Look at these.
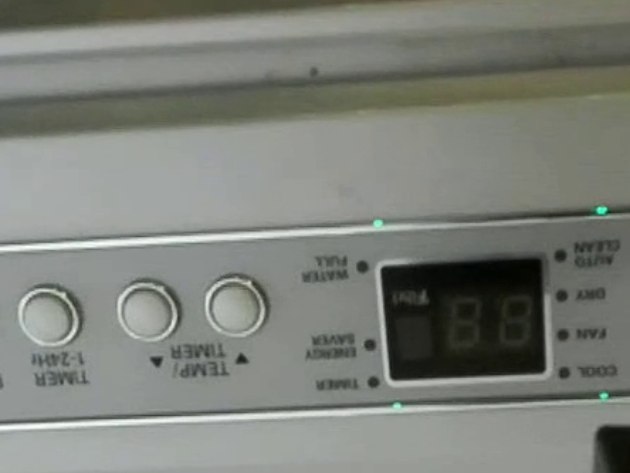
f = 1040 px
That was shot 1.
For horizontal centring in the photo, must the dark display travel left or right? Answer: Left
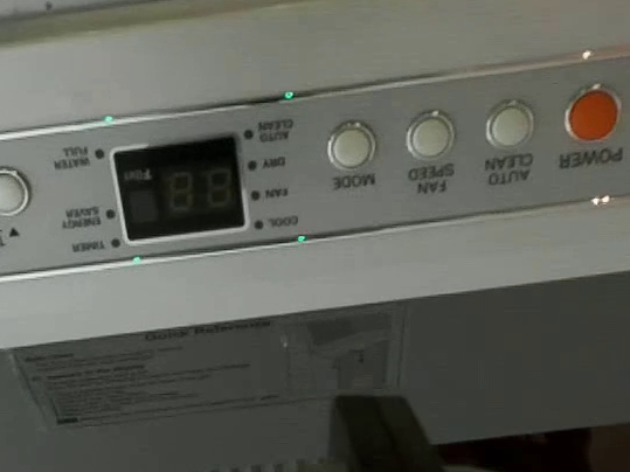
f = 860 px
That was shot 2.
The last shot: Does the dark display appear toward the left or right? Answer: Left
